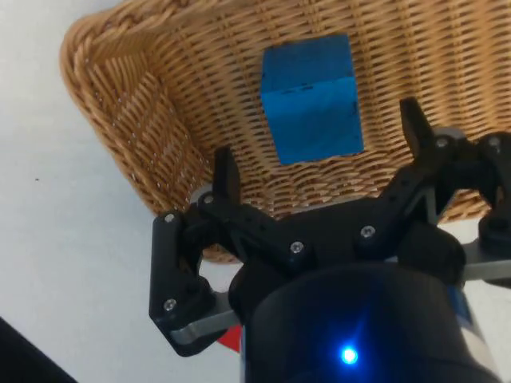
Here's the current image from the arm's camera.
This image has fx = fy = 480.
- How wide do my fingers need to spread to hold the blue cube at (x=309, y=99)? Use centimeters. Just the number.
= 4.8
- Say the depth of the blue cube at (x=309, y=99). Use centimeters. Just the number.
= 25.1
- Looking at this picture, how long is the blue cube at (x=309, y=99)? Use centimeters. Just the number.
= 6.9
